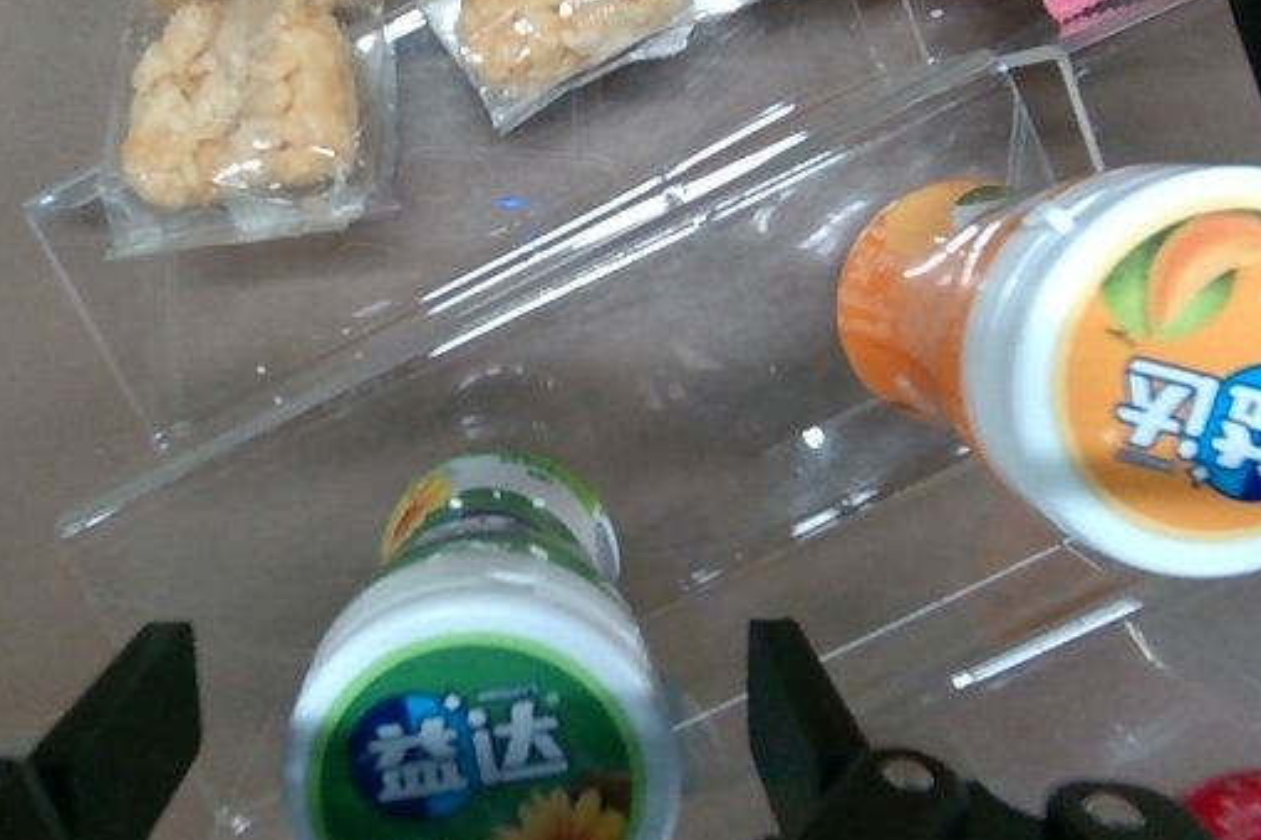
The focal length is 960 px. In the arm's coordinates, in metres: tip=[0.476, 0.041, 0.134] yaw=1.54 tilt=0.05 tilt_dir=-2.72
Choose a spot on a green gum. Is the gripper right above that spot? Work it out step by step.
Green gum: pixel (484, 737)
Going straight down, the gripper lands at: (481, 631)
Error right in the picture: about 0.003 m
Error up in the picture: about -0.002 m
Picture right, in the arm's axes = (cos(yaw), sin(yaw)) = (cos(1.54), sin(1.54)) = (0.031, 1.000)
Picture up, in the arm's axes = (-sin(yaw), cos(yaw)) = (-1.000, 0.031)
Move = error right * picture right + error up * picture up = 0.003 * (0.031, 1.000) + (-0.002) * (-1.000, 0.031) = (0.002, 0.003) m
Goal = tip + move = (0.476, 0.041) + (0.002, 0.003) = (0.478, 0.044) m
Distance to move = sqrt(0.002^2 + 0.003^2) = 0.004 m
Lined up (within 0.02 m)? 0.004 < 0.02, so yes
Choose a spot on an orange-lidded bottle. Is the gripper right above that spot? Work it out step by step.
Orange-lidded bottle: pixel (1111, 363)
Going straight down, the gripper lands at: (481, 631)
Error right in the picture: about 0.085 m
Error up in the picture: about 0.047 m
Picture right, in the arm's axes = (cos(yaw), sin(yaw)) = (cos(1.54), sin(1.54)) = (0.031, 1.000)
Picture up, in the arm's axes = (-sin(yaw), cos(yaw)) = (-1.000, 0.031)
Move = error right * picture right + error up * picture up = 0.085 * (0.031, 1.000) + 0.047 * (-1.000, 0.031) = (-0.044, 0.086) m
Goal = tip + move = (0.476, 0.041) + (-0.044, 0.086) = (0.432, 0.127) m
Distance to move = sqrt((-0.044)^2 + 0.086^2) = 0.097 m
Lined up (within 0.02 m)? 0.097 >= 0.02, so no
